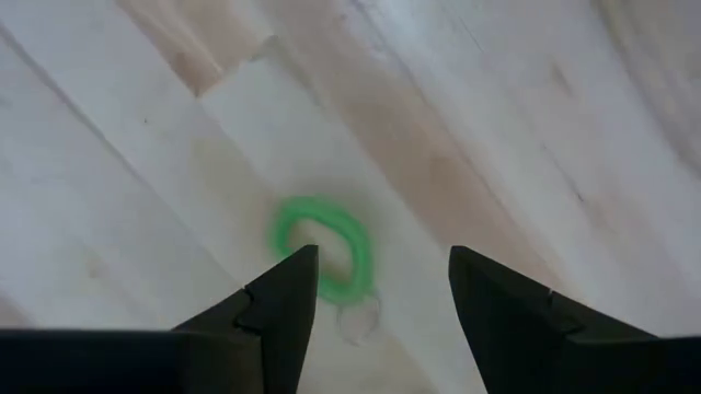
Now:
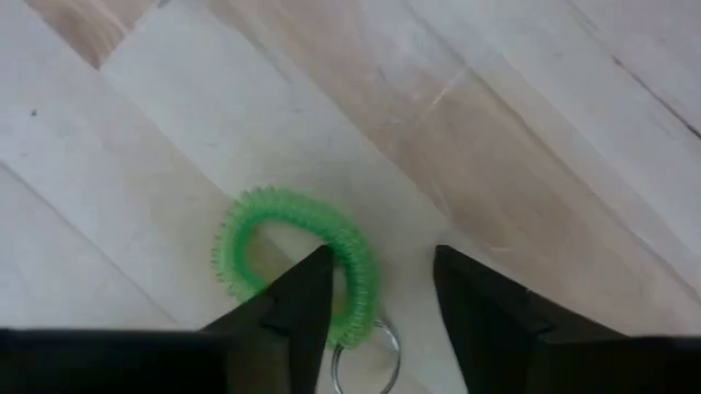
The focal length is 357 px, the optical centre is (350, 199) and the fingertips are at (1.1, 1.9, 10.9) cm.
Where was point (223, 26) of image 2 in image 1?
[290, 82]
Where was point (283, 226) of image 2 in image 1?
[312, 223]
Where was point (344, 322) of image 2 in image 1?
[349, 290]
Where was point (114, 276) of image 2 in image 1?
[194, 246]
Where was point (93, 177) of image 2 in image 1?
[184, 173]
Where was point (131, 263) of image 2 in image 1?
[208, 238]
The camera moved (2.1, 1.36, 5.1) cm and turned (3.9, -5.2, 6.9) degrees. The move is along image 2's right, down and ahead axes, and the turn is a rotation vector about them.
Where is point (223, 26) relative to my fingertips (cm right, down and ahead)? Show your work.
In image 1: (290, 82)
Lens distortion: small
Without the rotation = (290, 82) rotated by (-3.9, 5.2, -6.9) degrees = (312, 115)
Disparity in x = 312 - 223 = 89 px
Pixels from centre = 312 - 350 = -38 px
Depth = (focal length · move right - pixels from centre · move ahead) / disparity = (357 · 2.1 - (-38) · 5.1) / 89 = (749.7 - (-193.8)) / 89 = 943.5 / 89 = 10.6 cm
Right of the camera = (x - centre x) · depth / focal length = (223 - 350) · 10.6 / 357 = -3.8 cm
Down from the camera = (y - centre y) · depth / focal length = (26 - 199) · 10.6 / 357 = -5.1 cm
Offset = (right, down, depth) - fingertips = (-3.8, -5.1, 10.6) - (1.1, 1.9, 10.9) = (-4.9, -7.0, -0.3) cm
Between the fingers? no
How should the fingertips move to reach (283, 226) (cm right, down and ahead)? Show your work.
In image 1: (312, 223)
Lens distortion: small
Without the rotation = (312, 223) rotated by (-3.9, 5.2, -6.9) degrees = (349, 250)
Disparity in x = 349 - 283 = 66 px
Pixels from centre = 349 - 350 = -1 px
Depth = (focal length · move right - pixels from centre · move ahead) / disparity = (357 · 2.1 - (-1) · 5.1) / 66 = (749.7 - (-5.1)) / 66 = 754.8 / 66 = 11.4 cm
Right of the camera = (x - centre x) · depth / focal length = (283 - 350) · 11.4 / 357 = -2.1 cm
Down from the camera = (y - centre y) · depth / focal length = (226 - 199) · 11.4 / 357 = 0.9 cm
Offset = (right, down, depth) - fingertips = (-2.1, 0.9, 11.4) - (1.1, 1.9, 10.9) = (-3.2, -1.0, 0.5) cm
Between the fingers? maybe
